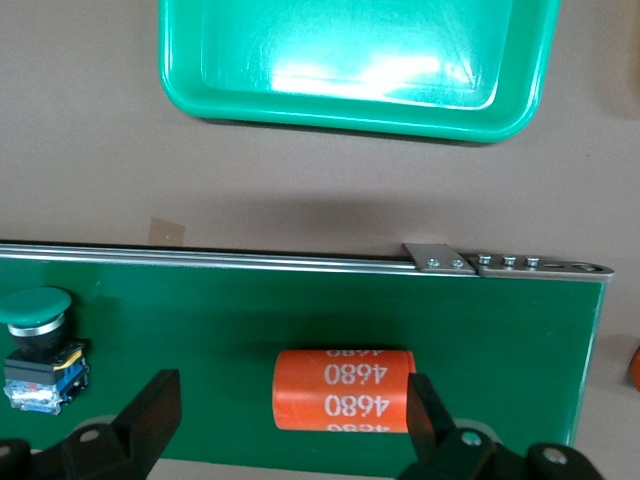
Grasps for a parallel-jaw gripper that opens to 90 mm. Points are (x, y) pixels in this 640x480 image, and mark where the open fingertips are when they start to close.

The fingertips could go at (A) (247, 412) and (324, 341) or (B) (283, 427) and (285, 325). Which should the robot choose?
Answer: B

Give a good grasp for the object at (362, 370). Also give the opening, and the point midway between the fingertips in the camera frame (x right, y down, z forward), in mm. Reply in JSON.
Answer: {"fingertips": [[272, 347], [408, 394]], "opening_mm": 90, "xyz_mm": [11, 80, 240]}

